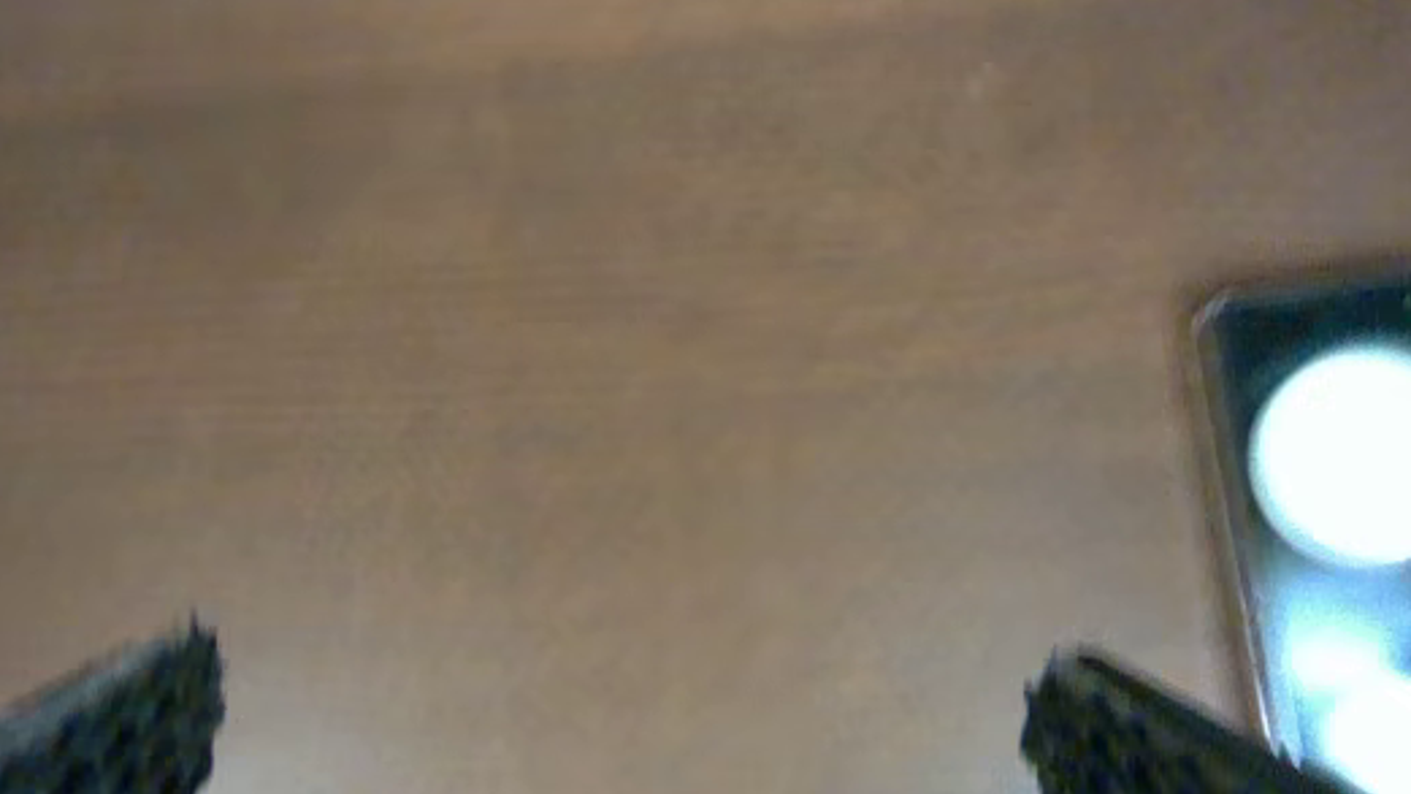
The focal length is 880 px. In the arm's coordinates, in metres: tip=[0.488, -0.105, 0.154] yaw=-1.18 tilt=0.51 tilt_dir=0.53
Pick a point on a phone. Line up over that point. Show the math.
Phone: at (1355, 415)
Spot straight below the gripper: (683, 523)
Gap right in the picture ≈ 0.178 m
Gap up in the picture ≈ 0.033 m
Picture right, in the arm's axes = (cos(yaw), sin(yaw)) = (cos(-1.18), sin(-1.18)) = (0.381, -0.925)
Picture up, in the arm's axes = (-sin(yaw), cos(yaw)) = (0.925, 0.381)
Move = gap right × picture right + gap up × picture up = 0.178 × (0.381, -0.925) + 0.033 × (0.925, 0.381) = (0.098, -0.152) m
New position = tip + move = (0.488, -0.105) + (0.098, -0.152) = (0.586, -0.257) m
Length of the move = √(0.098² + (-0.152)²) = 0.181 m
Lined up to begin with (within 0.02 m)? 0.181 ≥ 0.02, so no
